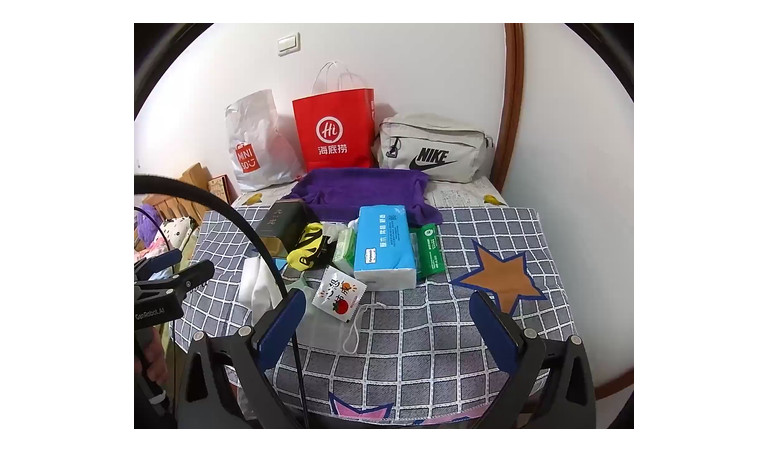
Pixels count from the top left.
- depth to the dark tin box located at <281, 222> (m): 0.33
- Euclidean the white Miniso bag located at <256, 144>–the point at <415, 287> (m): 0.57
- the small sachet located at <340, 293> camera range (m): 0.26
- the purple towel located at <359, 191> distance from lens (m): 0.51
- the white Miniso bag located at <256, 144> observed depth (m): 0.43
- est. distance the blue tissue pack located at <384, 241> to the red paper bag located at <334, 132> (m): 0.41
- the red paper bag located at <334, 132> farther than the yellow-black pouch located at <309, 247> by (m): 0.16
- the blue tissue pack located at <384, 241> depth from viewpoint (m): 0.29
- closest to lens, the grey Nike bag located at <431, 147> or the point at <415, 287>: point at <415, 287>
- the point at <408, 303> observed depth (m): 0.28
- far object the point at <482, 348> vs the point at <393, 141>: point at <393, 141>
